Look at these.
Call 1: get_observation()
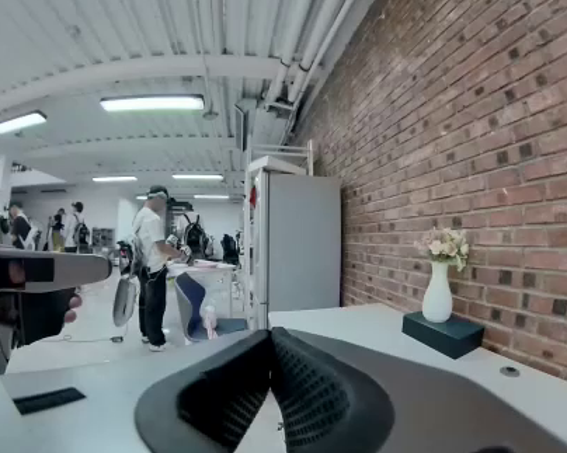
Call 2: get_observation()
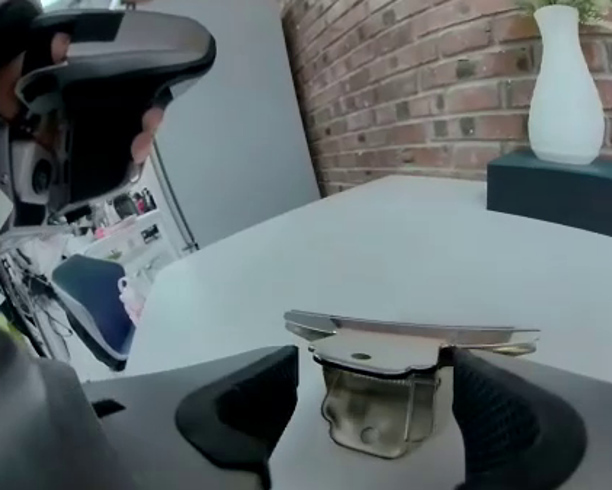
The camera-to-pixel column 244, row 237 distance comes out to 0.4 m.
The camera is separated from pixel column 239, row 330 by 0.2 m.
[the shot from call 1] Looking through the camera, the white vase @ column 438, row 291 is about 0.6 m away.
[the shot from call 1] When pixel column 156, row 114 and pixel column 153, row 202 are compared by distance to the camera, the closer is pixel column 153, row 202.
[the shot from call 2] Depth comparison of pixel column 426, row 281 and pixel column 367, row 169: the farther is pixel column 367, row 169.
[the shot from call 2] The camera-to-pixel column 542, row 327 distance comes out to 0.1 m.
